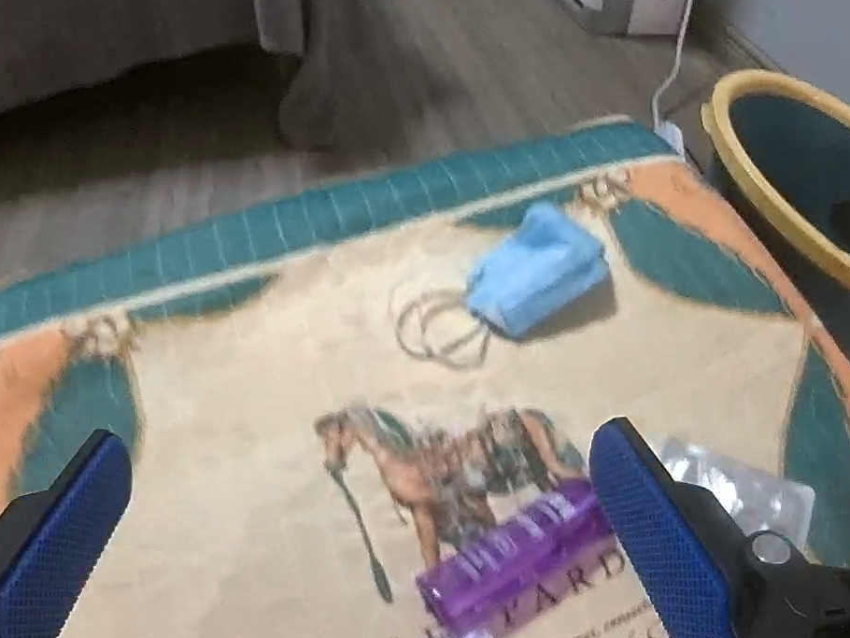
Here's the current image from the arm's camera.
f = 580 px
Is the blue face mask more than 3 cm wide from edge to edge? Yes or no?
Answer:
Yes
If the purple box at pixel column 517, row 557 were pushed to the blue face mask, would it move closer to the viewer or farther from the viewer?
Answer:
Farther
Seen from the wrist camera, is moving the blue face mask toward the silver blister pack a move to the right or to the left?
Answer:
Right
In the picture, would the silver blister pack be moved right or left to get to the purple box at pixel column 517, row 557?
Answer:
Left
